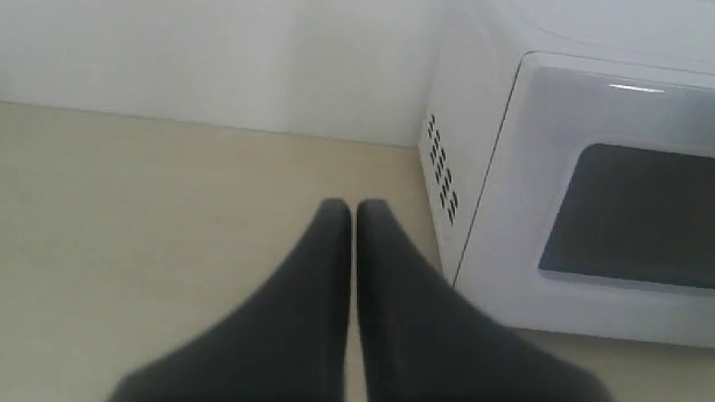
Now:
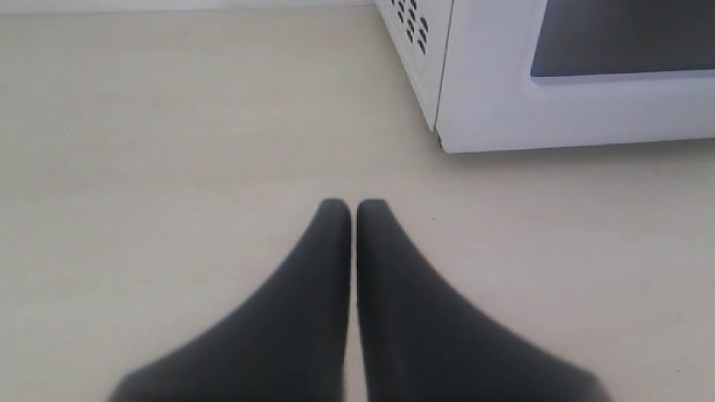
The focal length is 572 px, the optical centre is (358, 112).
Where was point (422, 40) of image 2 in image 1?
[452, 211]
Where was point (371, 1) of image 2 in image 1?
[415, 146]
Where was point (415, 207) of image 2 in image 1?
hidden
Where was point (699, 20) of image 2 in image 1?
[687, 248]
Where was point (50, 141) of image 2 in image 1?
[133, 247]
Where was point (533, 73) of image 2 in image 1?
[541, 266]
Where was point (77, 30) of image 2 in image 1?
[164, 139]
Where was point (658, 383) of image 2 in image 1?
out of view
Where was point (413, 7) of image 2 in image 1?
[448, 178]
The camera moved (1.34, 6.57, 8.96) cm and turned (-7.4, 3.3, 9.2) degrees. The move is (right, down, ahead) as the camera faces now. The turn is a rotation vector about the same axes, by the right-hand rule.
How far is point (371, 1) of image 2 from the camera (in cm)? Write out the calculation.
In image 1: (415, 146)
Lens distortion: small
Without the rotation = (415, 146) rotated by (7.4, -3.3, -9.2) degrees = (381, 65)
Shift in y = 65 - 1 = 64 px
Pixels from centre = 65 - 112 = -47 px
Depth = (focal length * move down - pixels from centre * move ahead) / shift = (572 * 6.57 - (-47) * 8.96) / 64 = (3758.04 - (-421.12)) / 64 = 4179.16 / 64 = 65.3 cm
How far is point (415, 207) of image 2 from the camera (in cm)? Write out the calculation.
In image 1: hidden, so can't triangulate
Depth by eye ~ 38.5 cm
